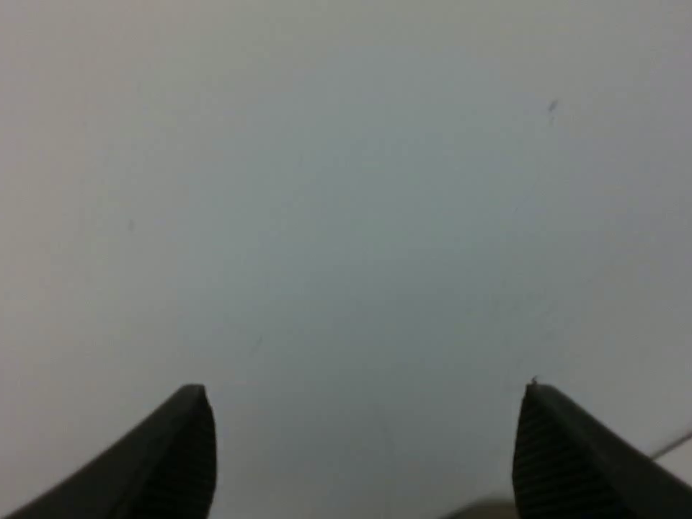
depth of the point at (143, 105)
166 millimeters, roughly.
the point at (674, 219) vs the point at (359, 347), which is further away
The point at (674, 219), I'd say.
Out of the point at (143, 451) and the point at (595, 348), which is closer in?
The point at (143, 451), by the look of it.
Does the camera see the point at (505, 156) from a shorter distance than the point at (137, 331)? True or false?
false
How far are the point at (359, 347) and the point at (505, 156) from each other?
I'd say 96 millimeters.
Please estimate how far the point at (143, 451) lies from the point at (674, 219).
Just about 361 millimeters.
